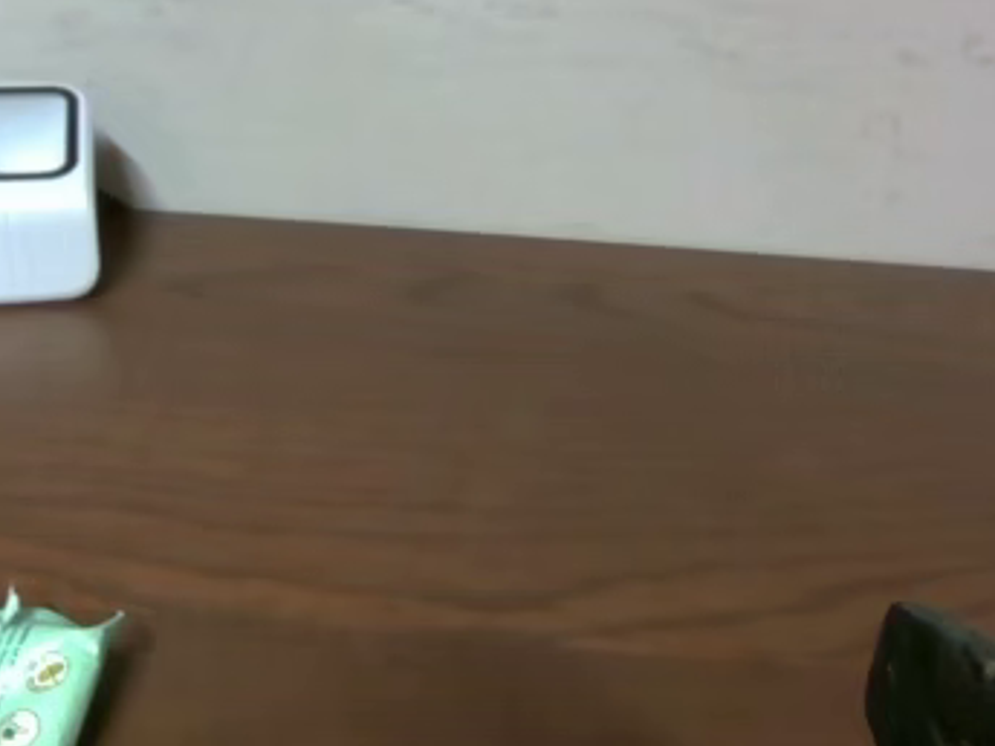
Question: Relative to where the hand is now, is the mint packet left or right? Tell me briefly.
Answer: Should be left.

Question: What's the forward offset of the mint packet from the fingertips along the tool axis? Measure in millimetres. Roughly is fine. Tell me briefly.
Answer: The mint packet is 135 mm ahead.

